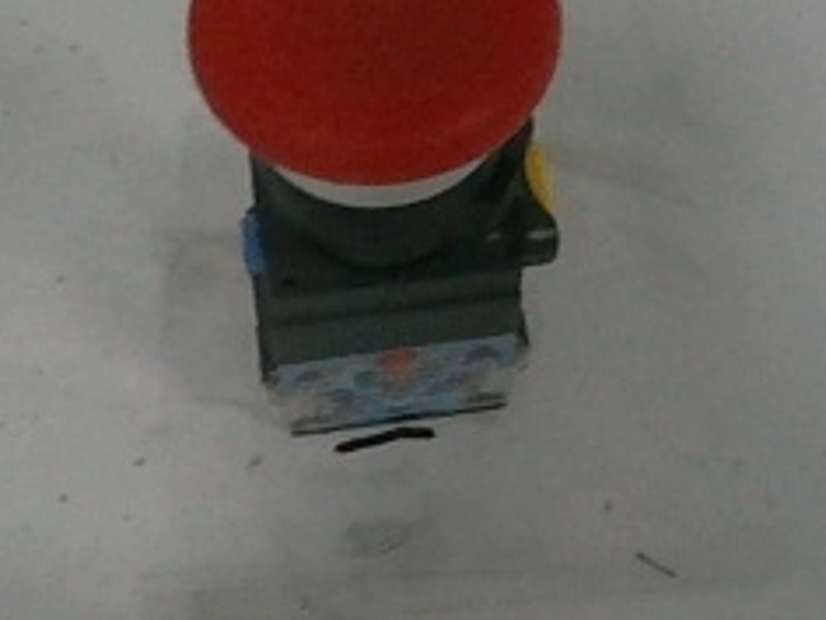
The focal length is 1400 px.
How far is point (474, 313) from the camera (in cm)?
17.8
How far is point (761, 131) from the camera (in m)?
0.222
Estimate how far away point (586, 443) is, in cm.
20.4
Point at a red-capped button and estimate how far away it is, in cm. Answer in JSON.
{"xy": [376, 8], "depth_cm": 14.2}
